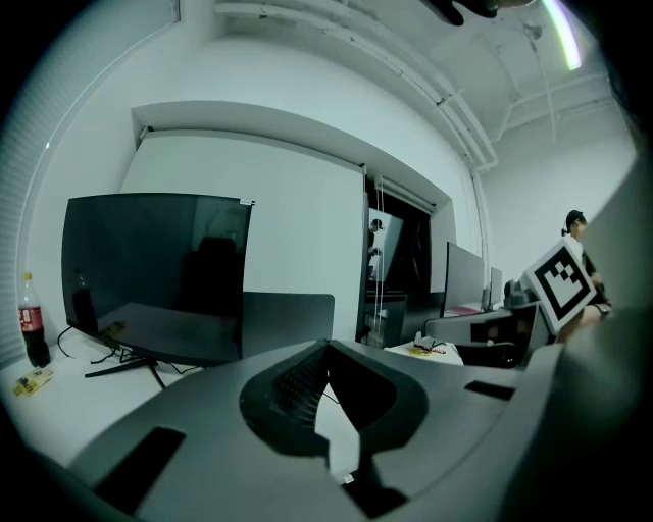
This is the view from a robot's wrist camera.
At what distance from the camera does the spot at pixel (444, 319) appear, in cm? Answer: Looking through the camera, the spot at pixel (444, 319) is about 13.6 cm away.
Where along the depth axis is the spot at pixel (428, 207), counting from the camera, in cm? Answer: The spot at pixel (428, 207) sits 118.3 cm from the camera.
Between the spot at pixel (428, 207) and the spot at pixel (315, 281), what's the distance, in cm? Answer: The Euclidean distance from the spot at pixel (428, 207) to the spot at pixel (315, 281) measures 121.4 cm.
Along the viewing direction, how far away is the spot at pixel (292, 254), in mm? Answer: The estimated depth of the spot at pixel (292, 254) from the camera is 666 mm.
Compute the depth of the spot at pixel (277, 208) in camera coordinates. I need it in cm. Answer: From the lens, the spot at pixel (277, 208) is about 64.8 cm away.
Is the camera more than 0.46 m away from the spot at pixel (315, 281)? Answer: yes
